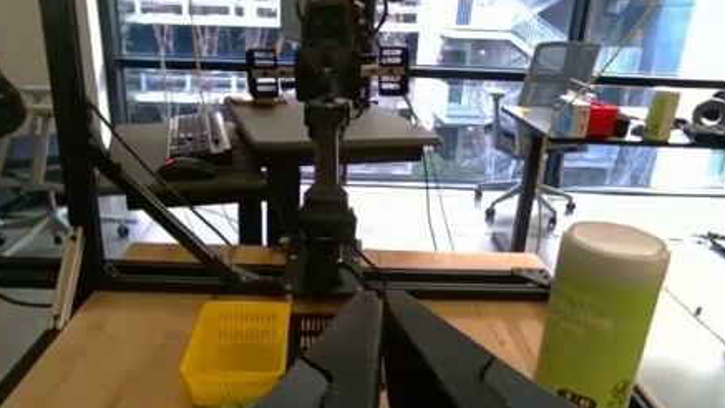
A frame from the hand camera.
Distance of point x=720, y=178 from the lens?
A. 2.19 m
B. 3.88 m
B
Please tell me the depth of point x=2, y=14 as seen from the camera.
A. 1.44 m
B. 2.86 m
B
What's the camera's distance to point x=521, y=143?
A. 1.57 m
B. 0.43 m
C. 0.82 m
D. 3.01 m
D
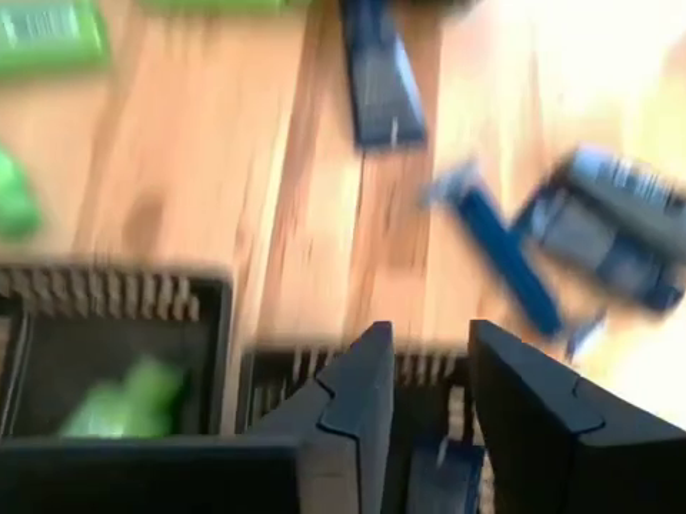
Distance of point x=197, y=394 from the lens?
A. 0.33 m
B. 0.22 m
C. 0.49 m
B
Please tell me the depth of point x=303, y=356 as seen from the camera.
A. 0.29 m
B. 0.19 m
B
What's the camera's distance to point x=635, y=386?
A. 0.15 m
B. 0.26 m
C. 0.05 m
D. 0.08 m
B
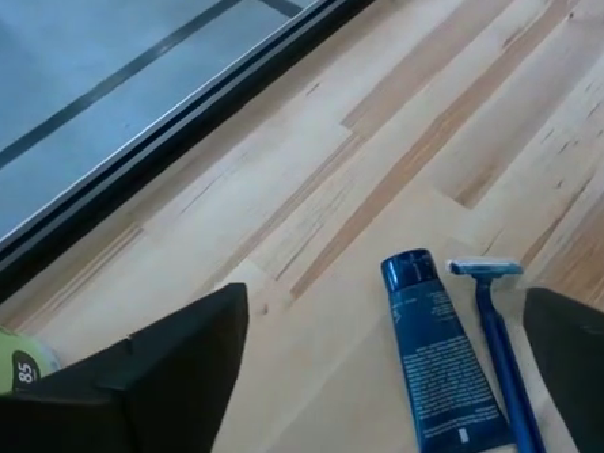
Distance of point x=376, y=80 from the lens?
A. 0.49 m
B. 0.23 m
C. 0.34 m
C
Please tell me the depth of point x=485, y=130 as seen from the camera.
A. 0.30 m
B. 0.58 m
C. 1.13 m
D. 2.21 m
A
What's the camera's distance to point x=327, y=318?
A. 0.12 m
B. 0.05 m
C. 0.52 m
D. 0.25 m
D
